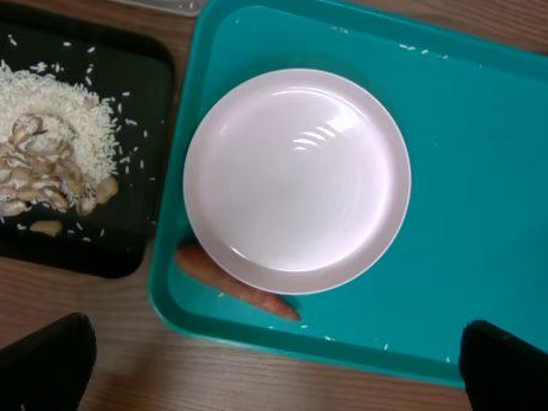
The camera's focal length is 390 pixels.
1. How distant is the black tray located at x=131, y=60 from the gripper fingertips (centimeters)? Reply in plain English.
28.4 centimeters in a straight line.
2. whats the distance gripper tips -> the carrot located at x=195, y=262
[centimeters] Reply in plain English.
It measures 23.6 centimeters.
